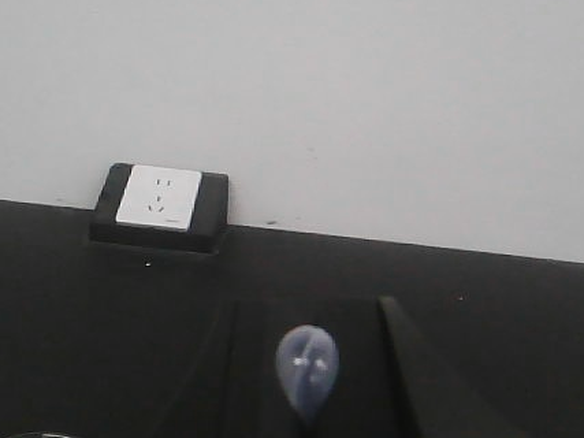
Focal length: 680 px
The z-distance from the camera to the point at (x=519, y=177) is 814 mm.
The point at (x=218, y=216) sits 807 mm from the camera.
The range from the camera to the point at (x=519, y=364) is 635 mm.
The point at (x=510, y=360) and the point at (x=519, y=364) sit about 9 mm from each other.
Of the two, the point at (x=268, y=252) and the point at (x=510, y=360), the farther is the point at (x=268, y=252).
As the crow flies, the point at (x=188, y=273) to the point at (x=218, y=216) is 92 mm.
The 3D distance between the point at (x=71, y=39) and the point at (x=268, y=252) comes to 344 mm.
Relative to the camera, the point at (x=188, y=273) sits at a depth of 743 mm.
